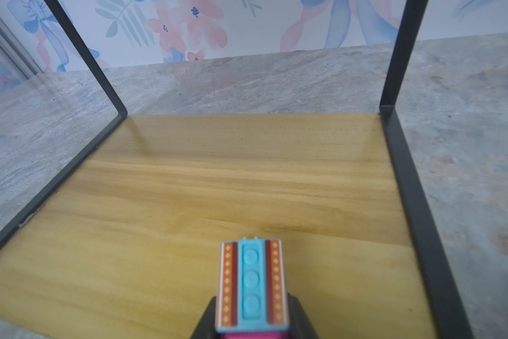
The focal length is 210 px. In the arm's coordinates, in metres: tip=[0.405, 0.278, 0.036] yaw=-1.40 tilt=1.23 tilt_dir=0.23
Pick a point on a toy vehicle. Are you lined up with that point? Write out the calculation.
Toy vehicle: pixel (254, 337)
Spot straight below the gripper: (251, 309)
Error right in the picture ≈ 0.005 m
Error up in the picture ≈ -0.014 m
Picture right, in the arm's axes = (cos(yaw), sin(yaw)) = (cos(-1.40), sin(-1.40)) = (0.170, -0.985)
Picture up, in the arm's axes = (-sin(yaw), cos(yaw)) = (0.985, 0.170)
Move = error right * picture right + error up * picture up = 0.005 * (0.170, -0.985) + (-0.014) * (0.985, 0.170) = (-0.013, -0.007) m
Goal = tip + move = (0.405, 0.278) + (-0.013, -0.007) = (0.392, 0.271) m
Distance to move = sqrt((-0.013)^2 + (-0.007)^2) = 0.015 m
Lined up (within 0.02 m)? 0.015 < 0.02, so yes
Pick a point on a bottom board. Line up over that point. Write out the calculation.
Bottom board: pixel (103, 277)
Spot straight below the gripper: (251, 309)
Error right in the picture ≈ -0.092 m
Error up in the picture ≈ 0.024 m
Picture right, in the arm's axes = (cos(yaw), sin(yaw)) = (cos(-1.40), sin(-1.40)) = (0.170, -0.985)
Picture up, in the arm's axes = (-sin(yaw), cos(yaw)) = (0.985, 0.170)
Move = error right * picture right + error up * picture up = -0.092 * (0.170, -0.985) + 0.024 * (0.985, 0.170) = (0.008, 0.095) m
Goal = tip + move = (0.405, 0.278) + (0.008, 0.095) = (0.413, 0.373) m
Distance to move = sqrt(0.008^2 + 0.095^2) = 0.095 m
Lined up to begin with (within 0.02 m)? 0.095 >= 0.02, so no
